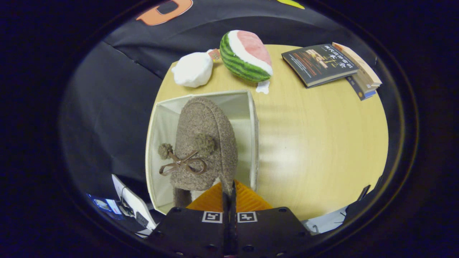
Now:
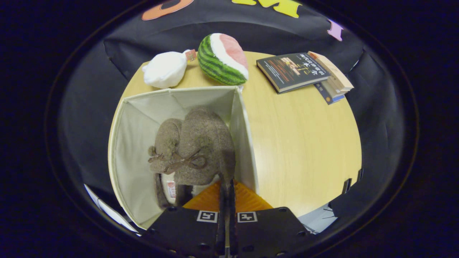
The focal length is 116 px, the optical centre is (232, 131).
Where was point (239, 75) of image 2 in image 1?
[262, 72]
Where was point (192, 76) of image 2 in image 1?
[220, 74]
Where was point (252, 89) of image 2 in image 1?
[280, 84]
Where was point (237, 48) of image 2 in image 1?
[257, 44]
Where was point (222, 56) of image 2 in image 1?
[242, 55]
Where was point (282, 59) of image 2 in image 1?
[307, 51]
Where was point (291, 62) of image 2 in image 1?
[317, 55]
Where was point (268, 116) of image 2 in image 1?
[295, 113]
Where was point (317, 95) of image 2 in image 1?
[349, 89]
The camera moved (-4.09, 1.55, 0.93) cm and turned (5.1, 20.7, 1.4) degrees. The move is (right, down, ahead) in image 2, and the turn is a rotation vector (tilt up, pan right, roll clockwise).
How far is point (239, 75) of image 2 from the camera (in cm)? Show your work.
In image 1: (262, 72)
Lens distortion: too large to triangulate
Estimated depth ≈ 26.2 cm
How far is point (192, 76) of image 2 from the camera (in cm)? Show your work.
In image 1: (220, 74)
Lens distortion: too large to triangulate
Estimated depth ≈ 34.4 cm
